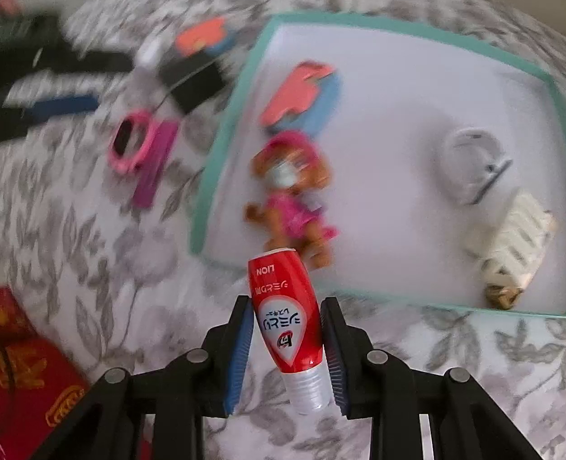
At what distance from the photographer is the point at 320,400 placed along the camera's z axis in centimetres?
11.2

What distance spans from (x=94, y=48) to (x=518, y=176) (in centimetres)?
29.8

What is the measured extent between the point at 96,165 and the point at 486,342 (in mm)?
368

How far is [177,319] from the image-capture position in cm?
17.8

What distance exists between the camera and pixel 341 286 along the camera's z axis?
0.538 feet

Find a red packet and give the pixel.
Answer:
(7, 347)

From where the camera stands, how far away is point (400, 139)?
7.14 inches

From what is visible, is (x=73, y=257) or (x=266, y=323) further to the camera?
(x=73, y=257)

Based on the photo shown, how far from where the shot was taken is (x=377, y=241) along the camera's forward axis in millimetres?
167

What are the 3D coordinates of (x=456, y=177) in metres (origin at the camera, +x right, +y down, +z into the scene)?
(0.107, -0.033, 0.145)

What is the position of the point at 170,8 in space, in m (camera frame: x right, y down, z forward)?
(-0.173, -0.340, 0.299)

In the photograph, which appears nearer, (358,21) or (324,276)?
(324,276)

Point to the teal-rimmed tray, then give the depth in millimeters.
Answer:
(233, 130), 186 millimeters

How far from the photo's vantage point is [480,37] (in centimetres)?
19.2

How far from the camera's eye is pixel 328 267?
0.552 ft

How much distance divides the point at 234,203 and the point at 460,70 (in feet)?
0.78

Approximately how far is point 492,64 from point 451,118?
0.10 meters

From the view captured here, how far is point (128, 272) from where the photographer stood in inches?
7.64

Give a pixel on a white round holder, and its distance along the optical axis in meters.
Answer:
(473, 166), 0.166 meters

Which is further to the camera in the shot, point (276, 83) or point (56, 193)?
point (56, 193)
